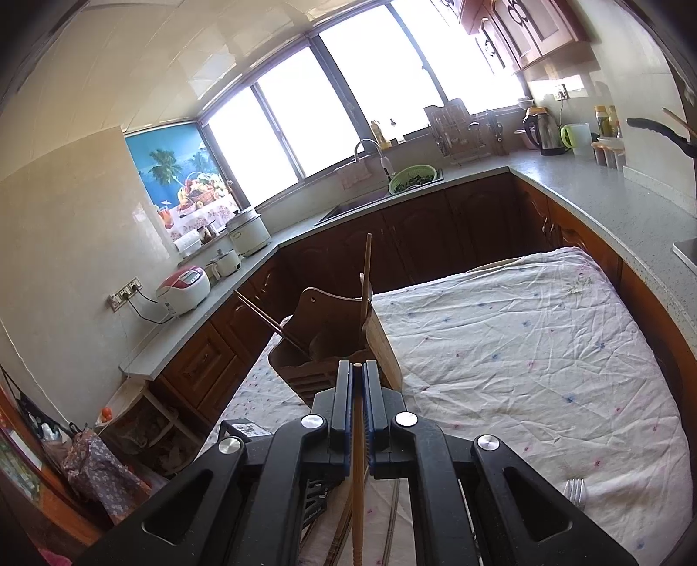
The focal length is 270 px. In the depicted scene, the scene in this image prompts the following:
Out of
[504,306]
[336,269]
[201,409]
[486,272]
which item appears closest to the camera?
[504,306]

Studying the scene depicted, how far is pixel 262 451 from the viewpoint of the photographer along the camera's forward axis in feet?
0.215

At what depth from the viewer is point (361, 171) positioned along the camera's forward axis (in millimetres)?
1751

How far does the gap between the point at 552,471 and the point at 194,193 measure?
8.234 ft

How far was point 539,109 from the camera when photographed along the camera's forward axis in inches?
40.50

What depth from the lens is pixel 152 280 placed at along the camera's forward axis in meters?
1.327

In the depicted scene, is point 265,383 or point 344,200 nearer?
point 265,383

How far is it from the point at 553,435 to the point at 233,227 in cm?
193.3

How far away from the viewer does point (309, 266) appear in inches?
66.22

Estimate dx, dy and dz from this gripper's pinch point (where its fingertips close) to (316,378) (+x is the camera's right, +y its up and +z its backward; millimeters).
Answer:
(-51, -69, -217)

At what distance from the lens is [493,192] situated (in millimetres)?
1108

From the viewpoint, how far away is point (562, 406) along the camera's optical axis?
8.88 inches

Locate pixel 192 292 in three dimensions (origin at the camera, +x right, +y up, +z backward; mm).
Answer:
(-838, 32, -1216)

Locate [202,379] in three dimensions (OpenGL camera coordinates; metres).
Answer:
(-0.673, -0.360, -1.021)

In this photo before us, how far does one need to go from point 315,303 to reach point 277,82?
2295 millimetres

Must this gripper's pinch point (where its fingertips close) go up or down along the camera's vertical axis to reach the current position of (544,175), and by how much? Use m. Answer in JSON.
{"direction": "up", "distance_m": 0.480}

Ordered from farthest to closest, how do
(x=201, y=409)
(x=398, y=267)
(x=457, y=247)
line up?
(x=398, y=267) → (x=457, y=247) → (x=201, y=409)

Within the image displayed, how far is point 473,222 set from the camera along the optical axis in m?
1.234

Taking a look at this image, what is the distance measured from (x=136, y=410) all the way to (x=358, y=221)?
1.527 m

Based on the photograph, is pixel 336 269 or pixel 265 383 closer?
pixel 265 383

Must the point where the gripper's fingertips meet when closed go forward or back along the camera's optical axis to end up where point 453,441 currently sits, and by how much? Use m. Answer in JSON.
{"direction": "back", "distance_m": 0.063}

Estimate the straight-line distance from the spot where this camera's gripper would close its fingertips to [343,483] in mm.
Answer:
247

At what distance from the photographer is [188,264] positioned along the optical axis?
159.3 centimetres

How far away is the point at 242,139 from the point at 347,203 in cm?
126.7

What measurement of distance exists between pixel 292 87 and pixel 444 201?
163.0 cm

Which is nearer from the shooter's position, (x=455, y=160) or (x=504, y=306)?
(x=504, y=306)

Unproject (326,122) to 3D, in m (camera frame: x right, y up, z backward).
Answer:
(-0.222, 1.393, -1.791)
